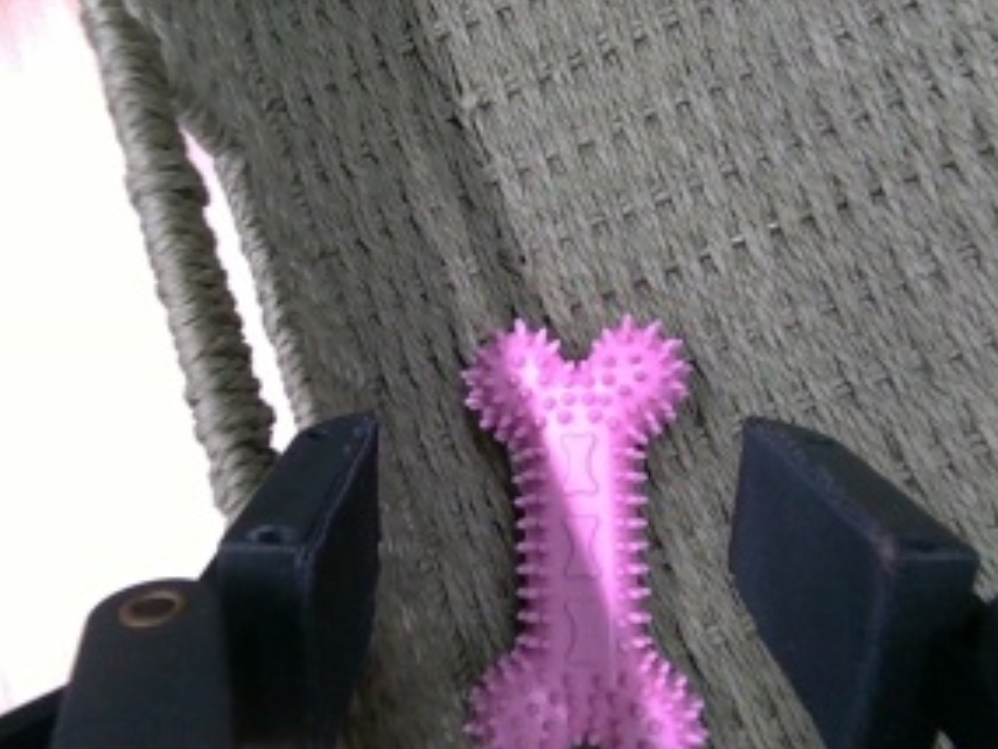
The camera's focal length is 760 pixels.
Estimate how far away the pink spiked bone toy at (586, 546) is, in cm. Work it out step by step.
True span ≈ 9.7 cm
Edges: (586, 355), (586, 747)
Span in pixels = 747 - 355 = 392 px
Distance = focal length * true span / span in pixels = 760 * 9.7 / 392 = 18.8 cm
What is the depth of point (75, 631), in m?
0.239
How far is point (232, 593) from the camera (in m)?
0.070
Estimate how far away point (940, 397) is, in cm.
21.0
